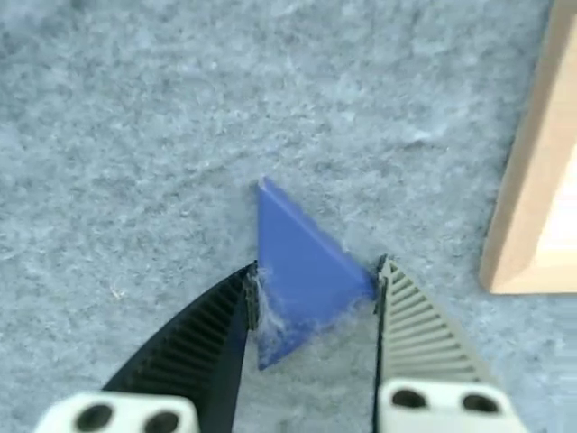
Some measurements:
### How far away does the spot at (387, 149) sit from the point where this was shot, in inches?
Around 4.1 inches.

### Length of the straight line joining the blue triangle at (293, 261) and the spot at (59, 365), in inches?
Best guess: 3.7 inches.

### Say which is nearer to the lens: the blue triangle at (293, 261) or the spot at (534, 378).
The blue triangle at (293, 261) is closer to the camera.

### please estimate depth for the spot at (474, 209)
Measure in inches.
That's 4.4 inches.

